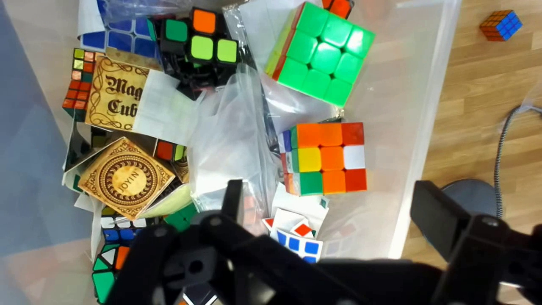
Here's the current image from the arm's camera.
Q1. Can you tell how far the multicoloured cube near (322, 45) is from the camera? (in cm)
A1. The camera is 21.2 cm from the multicoloured cube near (322, 45).

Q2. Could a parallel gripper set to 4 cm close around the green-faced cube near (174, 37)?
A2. Yep.

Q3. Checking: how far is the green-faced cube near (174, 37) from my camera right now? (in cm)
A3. Roughly 21.7 cm from the viewpoint.

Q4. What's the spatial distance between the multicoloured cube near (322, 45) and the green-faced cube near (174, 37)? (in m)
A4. About 0.103 m, straight-line.

